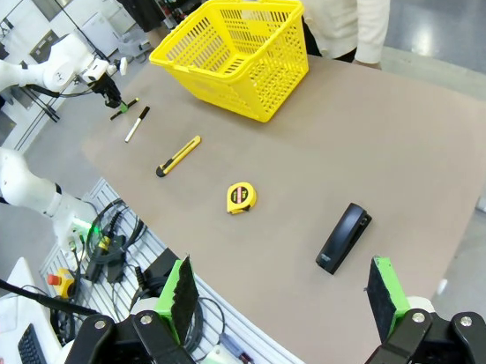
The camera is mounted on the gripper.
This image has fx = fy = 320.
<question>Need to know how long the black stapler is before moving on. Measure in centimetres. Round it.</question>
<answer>11</answer>
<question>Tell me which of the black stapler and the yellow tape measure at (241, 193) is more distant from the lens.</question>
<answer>yellow tape measure</answer>
